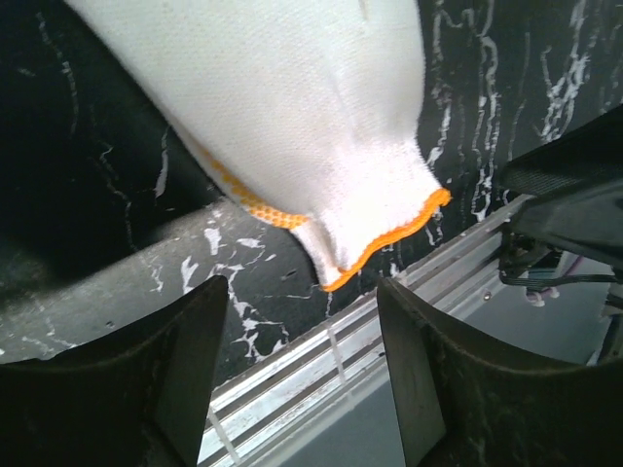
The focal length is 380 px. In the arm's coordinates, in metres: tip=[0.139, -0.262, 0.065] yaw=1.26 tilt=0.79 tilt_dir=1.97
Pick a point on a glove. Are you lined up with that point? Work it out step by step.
Glove: pixel (293, 99)
Where the gripper would land, going straight down: (236, 241)
Error right in the picture ≈ 0.021 m
Error up in the picture ≈ 0.067 m
Picture right, in the arm's axes = (cos(yaw), sin(yaw)) = (cos(1.26), sin(1.26)) = (0.306, 0.952)
Picture up, in the arm's axes = (-sin(yaw), cos(yaw)) = (-0.952, 0.306)
Move = error right × picture right + error up × picture up = 0.021 × (0.306, 0.952) + 0.067 × (-0.952, 0.306) = (-0.057, 0.040) m
Target = tip + move = (0.139, -0.262) + (-0.057, 0.040) = (0.082, -0.222) m
Length of the move = √((-0.057)² + 0.040²) = 0.070 m
Lined up (within 0.02 m)? 0.070 ≥ 0.02, so no
